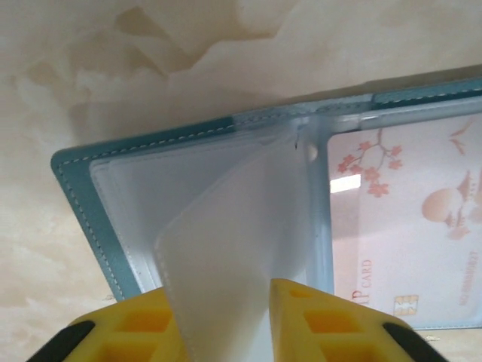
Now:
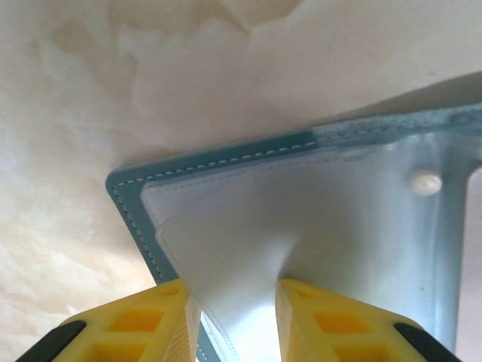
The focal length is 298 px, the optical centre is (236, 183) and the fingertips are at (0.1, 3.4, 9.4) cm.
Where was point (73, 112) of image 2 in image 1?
[41, 128]
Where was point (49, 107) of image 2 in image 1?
[21, 124]
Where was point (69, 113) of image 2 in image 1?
[38, 129]
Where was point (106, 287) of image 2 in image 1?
[64, 276]
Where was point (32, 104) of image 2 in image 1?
[7, 121]
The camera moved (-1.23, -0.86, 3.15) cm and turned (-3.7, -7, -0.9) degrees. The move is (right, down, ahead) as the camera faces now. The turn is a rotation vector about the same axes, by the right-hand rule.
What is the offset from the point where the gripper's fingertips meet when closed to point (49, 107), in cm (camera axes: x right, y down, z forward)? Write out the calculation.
In image 1: (21, 124)
Lens distortion: small, but the parallax is too slight for a reliable depth
Depth by eye ≈ 7.9 cm
Right of the camera = (x - centre x) · depth / focal length = (49 - 236) · 7.9 / 298 = -5.0 cm
Down from the camera = (y - centre y) · depth / focal length = (107 - 183) · 7.9 / 298 = -2.0 cm
Offset = (right, down, depth) - fingertips = (-5.0, -2.0, 7.9) - (0.1, 3.4, 9.4) = (-5.1, -5.4, -1.5) cm
Between the fingers? no
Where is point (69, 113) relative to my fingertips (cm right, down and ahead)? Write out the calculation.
In image 1: (38, 129)
Lens distortion: small, but the parallax is too slight for a reliable depth
Depth by eye ≈ 7.9 cm
Right of the camera = (x - centre x) · depth / focal length = (69 - 236) · 7.9 / 298 = -4.4 cm
Down from the camera = (y - centre y) · depth / focal length = (113 - 183) · 7.9 / 298 = -1.9 cm
Offset = (right, down, depth) - fingertips = (-4.4, -1.9, 7.9) - (0.1, 3.4, 9.4) = (-4.5, -5.3, -1.5) cm
Between the fingers? no
